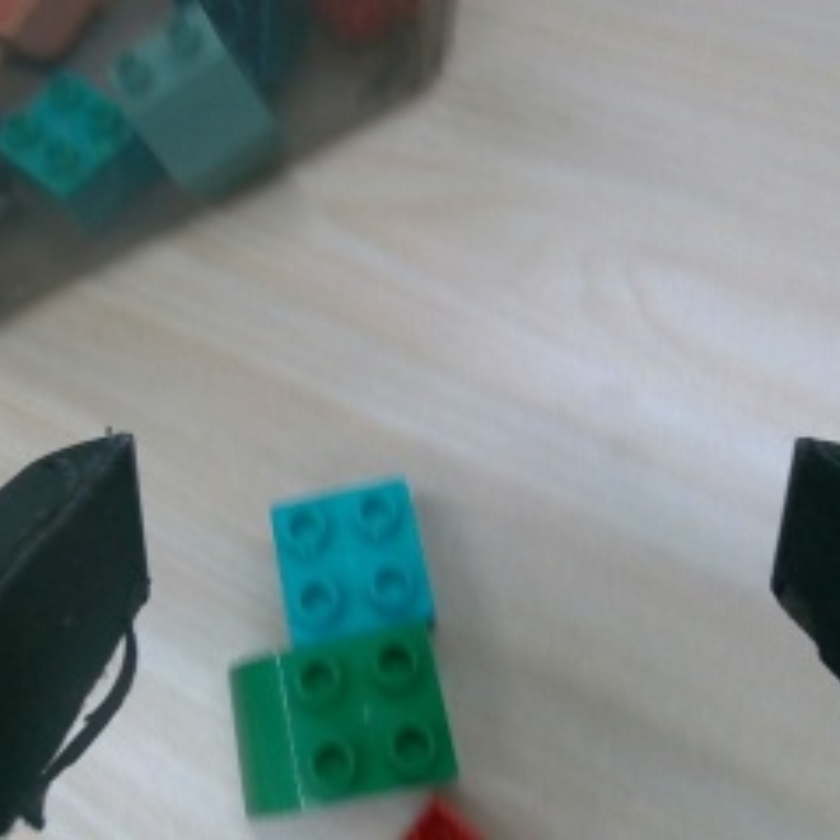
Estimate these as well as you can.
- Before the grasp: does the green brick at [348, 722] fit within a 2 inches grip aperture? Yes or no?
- Yes.
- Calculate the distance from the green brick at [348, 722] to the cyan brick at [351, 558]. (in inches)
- 1.3 inches.
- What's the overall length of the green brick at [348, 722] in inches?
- 1.7 inches.
